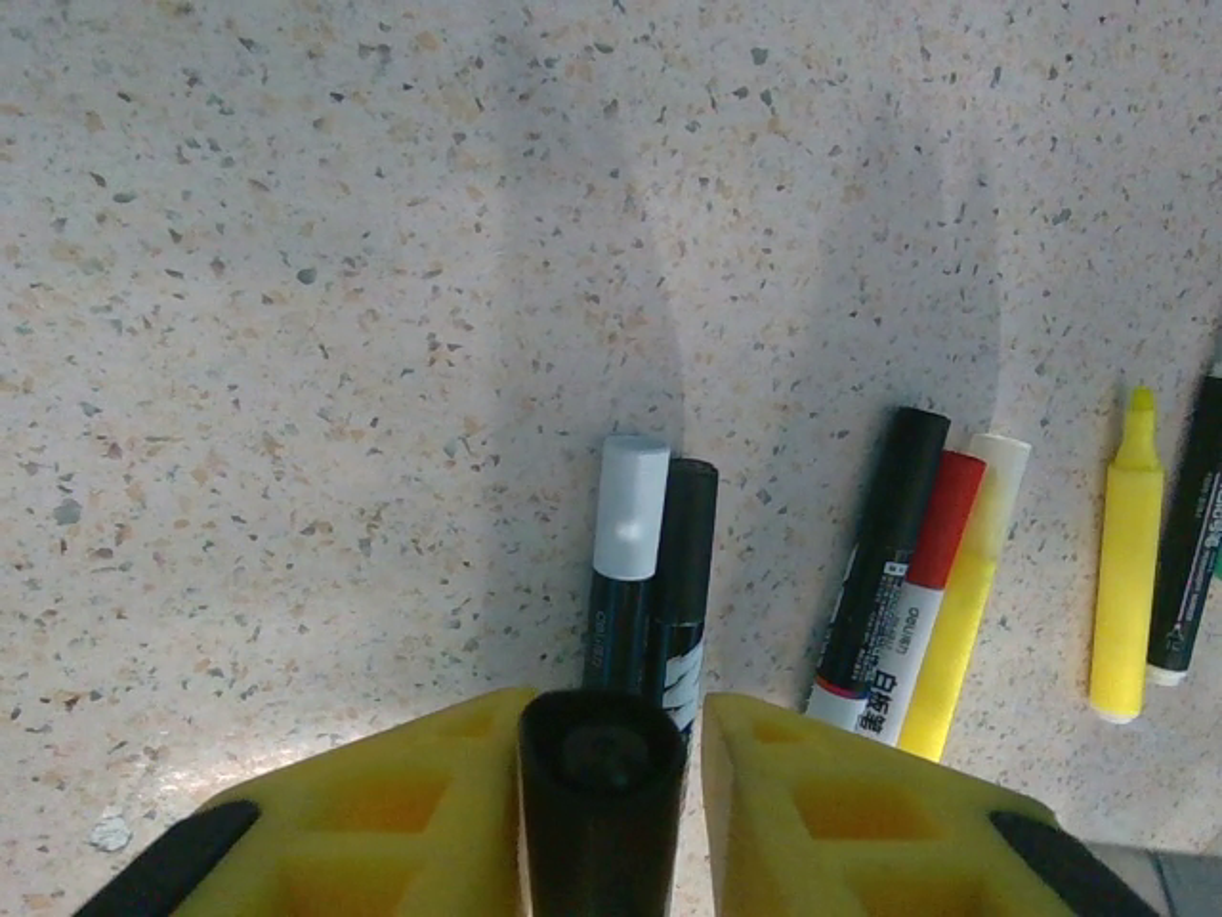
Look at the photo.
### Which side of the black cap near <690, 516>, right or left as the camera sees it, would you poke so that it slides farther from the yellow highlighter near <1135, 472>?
right

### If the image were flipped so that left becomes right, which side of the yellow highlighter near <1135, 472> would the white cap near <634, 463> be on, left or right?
right

